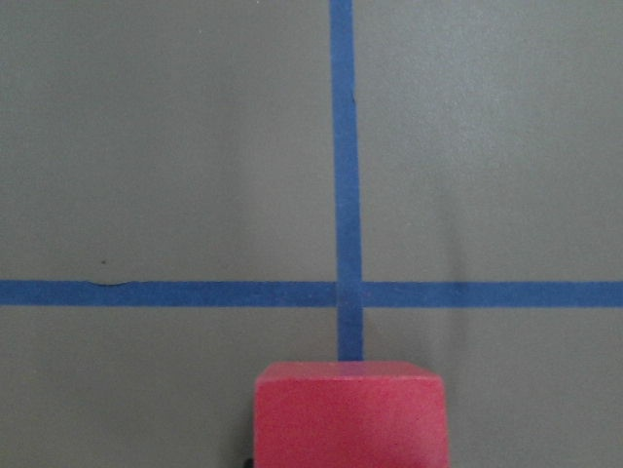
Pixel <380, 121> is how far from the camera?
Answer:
18.9 cm
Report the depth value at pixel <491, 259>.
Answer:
17.7 cm
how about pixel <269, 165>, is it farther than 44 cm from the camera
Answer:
no
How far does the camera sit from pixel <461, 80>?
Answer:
19.0 cm
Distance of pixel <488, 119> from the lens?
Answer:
18.7 cm
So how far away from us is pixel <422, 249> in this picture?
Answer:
17.9 cm
